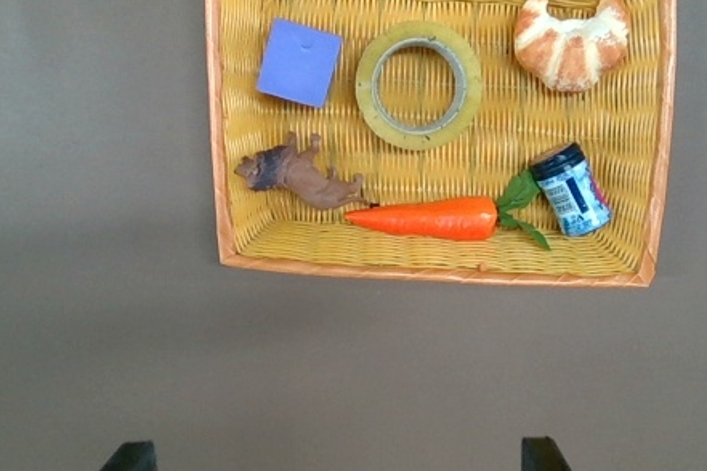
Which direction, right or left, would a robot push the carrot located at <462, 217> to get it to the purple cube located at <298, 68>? left
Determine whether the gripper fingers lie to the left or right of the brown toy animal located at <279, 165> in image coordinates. right
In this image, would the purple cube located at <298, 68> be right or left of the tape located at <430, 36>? left
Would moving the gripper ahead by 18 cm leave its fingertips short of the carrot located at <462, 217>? yes
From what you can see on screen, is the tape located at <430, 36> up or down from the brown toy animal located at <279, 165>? up
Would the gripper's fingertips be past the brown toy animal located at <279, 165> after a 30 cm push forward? no
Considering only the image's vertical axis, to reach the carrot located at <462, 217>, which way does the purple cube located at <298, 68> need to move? down
